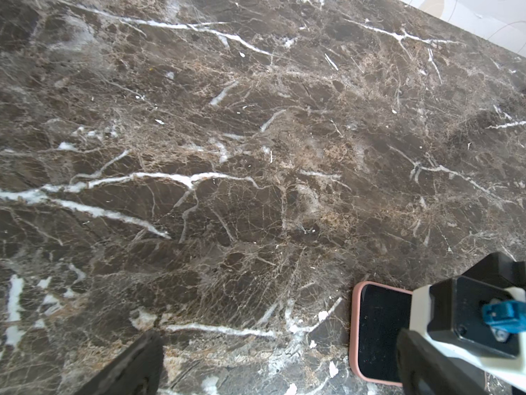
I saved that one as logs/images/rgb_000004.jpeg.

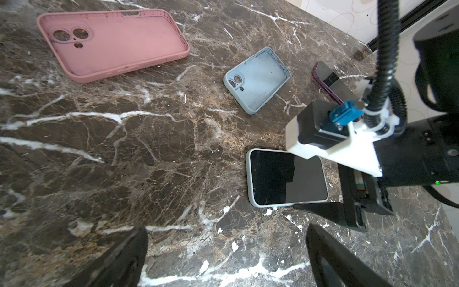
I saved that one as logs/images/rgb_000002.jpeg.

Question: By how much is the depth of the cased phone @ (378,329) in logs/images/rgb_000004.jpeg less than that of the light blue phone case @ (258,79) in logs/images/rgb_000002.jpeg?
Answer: 8.2 centimetres.

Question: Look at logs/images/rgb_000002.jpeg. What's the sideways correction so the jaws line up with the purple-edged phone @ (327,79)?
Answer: 24.5 centimetres right.

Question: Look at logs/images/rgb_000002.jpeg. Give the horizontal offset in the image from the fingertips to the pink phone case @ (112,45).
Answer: 13.8 centimetres left.

